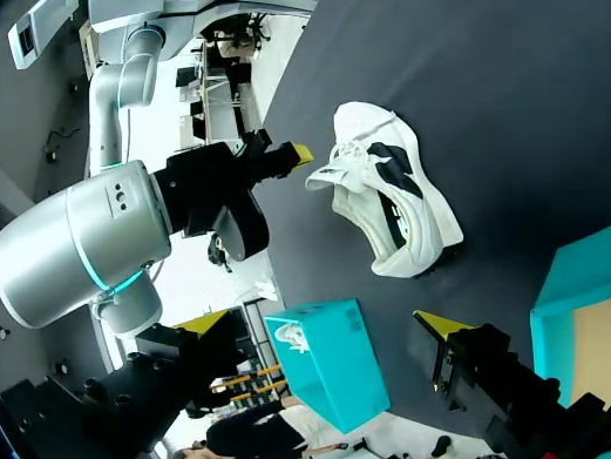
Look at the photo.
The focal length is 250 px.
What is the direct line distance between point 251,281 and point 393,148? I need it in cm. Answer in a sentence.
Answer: The distance from point 251,281 to point 393,148 is 324cm.
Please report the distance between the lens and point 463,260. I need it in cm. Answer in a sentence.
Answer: From the viewpoint of this photo, point 463,260 is 28cm away.
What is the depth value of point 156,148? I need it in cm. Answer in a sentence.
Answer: Along the camera's viewing axis, point 156,148 is 325cm out.
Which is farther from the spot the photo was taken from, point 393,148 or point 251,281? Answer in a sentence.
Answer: Of the pair point 393,148 and point 251,281, the one farther out is point 251,281.
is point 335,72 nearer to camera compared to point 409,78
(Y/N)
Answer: N.
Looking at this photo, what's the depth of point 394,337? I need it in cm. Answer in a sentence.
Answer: Point 394,337 sits 43cm from the camera.
